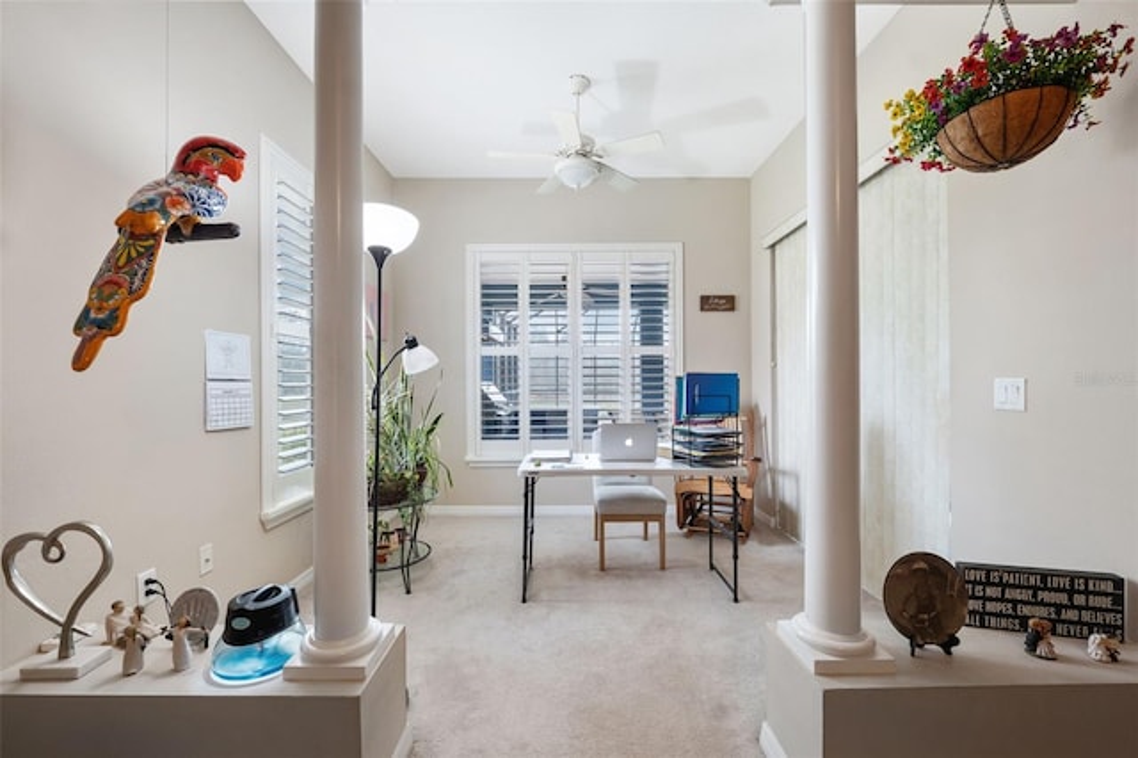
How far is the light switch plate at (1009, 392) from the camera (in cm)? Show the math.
Opposite edges: (1009, 377), (1009, 411)
True span ≈ 12.5 cm
Apparent span = 411 − 377 = 34 px
Focal length ≈ 500 px
Distance = focal length × true span ÷ apparent span = 500 × 12.5 ÷ 34 = 183.8 cm
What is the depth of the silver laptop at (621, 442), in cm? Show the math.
Opposite edges: (593, 441), (657, 441)
True span ≈ 38.5 cm
Apparent span = 657 − 593 = 64 px
Distance = focal length × true span ÷ apparent span = 500 × 38.5 ÷ 64 = 300.8 cm
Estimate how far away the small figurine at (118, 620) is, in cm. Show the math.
Opposite edges: (125, 603), (105, 643)
True span ≈ 12.9 cm
Apparent span = √((125 − 105)² + (643 − 603)²) = 45 px
Distance = focal length × true span ÷ apparent span = 500 × 12.9 ÷ 45 = 143.3 cm
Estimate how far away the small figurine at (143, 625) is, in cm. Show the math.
Opposite edges: (134, 607), (155, 638)
True span ≈ 10.7 cm
Apparent span = √((155 − 134)² + (638 − 607)²) = 37 px
Distance = focal length × true span ÷ apparent span = 500 × 10.7 ÷ 37 = 144.6 cm
